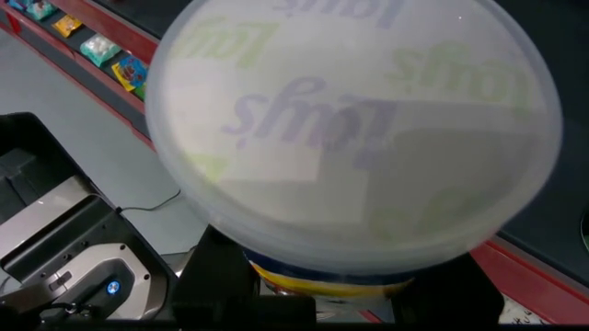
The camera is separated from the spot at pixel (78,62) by 1042 millimeters.
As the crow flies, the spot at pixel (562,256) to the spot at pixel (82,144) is 1760 millimeters.
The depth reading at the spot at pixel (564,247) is 219 millimeters.
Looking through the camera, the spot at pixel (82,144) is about 1473 millimeters away.
